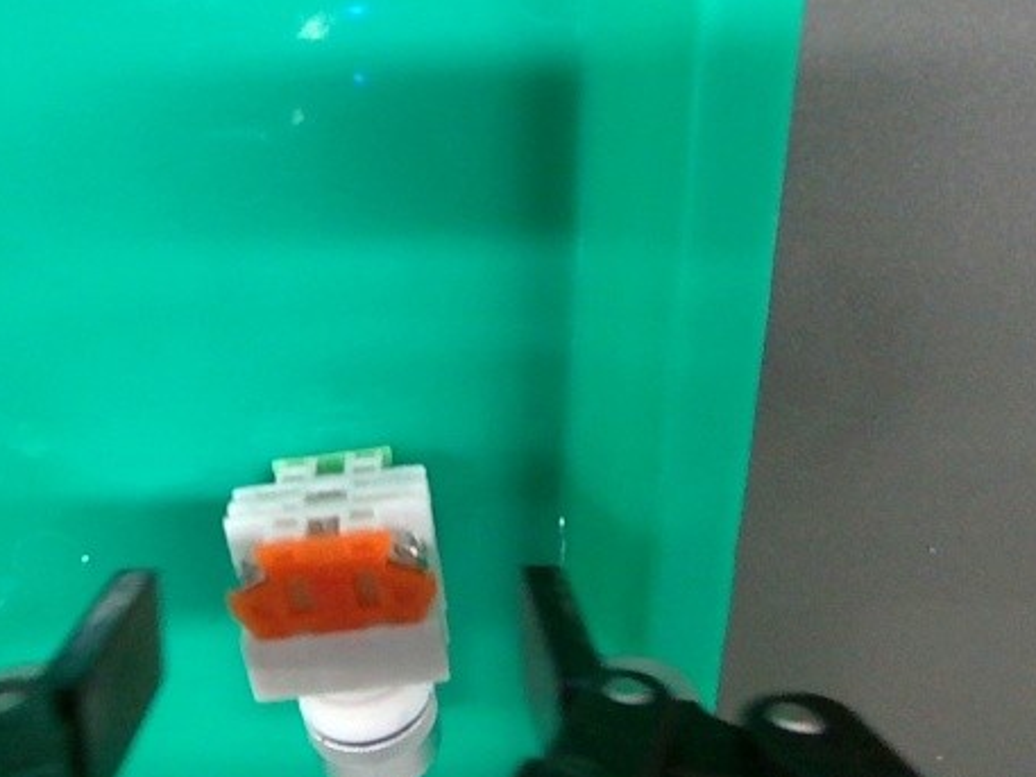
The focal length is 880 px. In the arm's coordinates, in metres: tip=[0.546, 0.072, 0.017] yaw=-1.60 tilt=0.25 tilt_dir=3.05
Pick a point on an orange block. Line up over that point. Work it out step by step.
Orange block: at (338, 610)
Spot straight below the gripper: (341, 645)
Gap right in the image ~ 0.001 m
Gap up in the image ~ 0.012 m
Image right, in the arm's axes = (cos(yaw), sin(yaw)) = (cos(-1.60), sin(-1.60)) = (-0.029, -1.000)
Image up, in the arm's axes = (-sin(yaw), cos(yaw)) = (1.000, -0.029)
Move = gap right * image right + gap up * image up = 0.001 * (-0.029, -1.000) + 0.012 * (1.000, -0.029) = (0.012, -0.001) m
Goal = tip + move = (0.546, 0.072) + (0.012, -0.001) = (0.558, 0.071) m
Length of the move = sqrt(0.012**2 + (-0.001)**2) = 0.012 m
Lined up before moving (within 0.02 m)? 0.012 < 0.02, so yes
